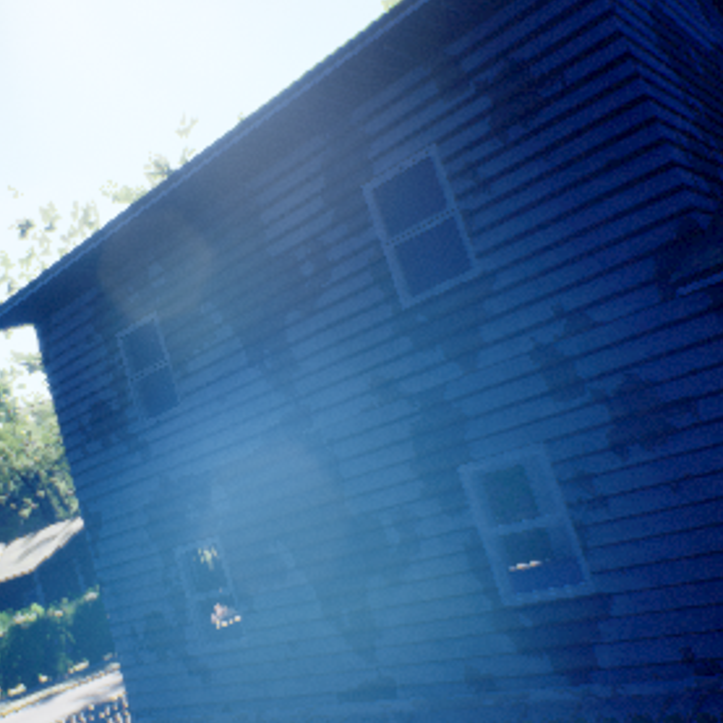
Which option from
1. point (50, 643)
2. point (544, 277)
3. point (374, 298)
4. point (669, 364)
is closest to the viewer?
point (669, 364)

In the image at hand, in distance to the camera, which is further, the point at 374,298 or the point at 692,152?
the point at 374,298

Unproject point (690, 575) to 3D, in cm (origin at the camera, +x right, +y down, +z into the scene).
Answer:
(298, 203, 855)

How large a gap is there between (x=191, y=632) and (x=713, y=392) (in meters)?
7.92

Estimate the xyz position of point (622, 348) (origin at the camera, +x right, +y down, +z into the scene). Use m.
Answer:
(2.44, -0.12, 8.78)

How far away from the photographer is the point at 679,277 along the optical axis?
283 inches

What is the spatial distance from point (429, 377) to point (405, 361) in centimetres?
35

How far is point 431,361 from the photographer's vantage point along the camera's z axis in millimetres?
9905

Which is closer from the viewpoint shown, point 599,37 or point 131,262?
point 599,37

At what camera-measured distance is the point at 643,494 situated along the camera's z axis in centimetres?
874

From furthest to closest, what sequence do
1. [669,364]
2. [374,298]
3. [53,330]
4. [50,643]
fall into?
1. [50,643]
2. [53,330]
3. [374,298]
4. [669,364]

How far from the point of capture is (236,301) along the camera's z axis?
453 inches

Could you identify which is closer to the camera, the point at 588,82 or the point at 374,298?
the point at 588,82

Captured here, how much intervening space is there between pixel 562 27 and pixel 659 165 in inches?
68.7

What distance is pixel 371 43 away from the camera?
8.73m

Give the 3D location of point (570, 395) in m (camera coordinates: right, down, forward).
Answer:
(2.03, 0.36, 9.08)

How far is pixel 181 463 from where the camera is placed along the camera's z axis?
12.3 metres

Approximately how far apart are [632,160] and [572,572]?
10.6 meters

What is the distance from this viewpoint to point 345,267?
1049 centimetres

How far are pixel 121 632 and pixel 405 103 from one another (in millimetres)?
9282

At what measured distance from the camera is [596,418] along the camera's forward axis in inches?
352

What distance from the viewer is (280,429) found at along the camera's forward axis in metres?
11.2

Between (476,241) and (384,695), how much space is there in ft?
18.3
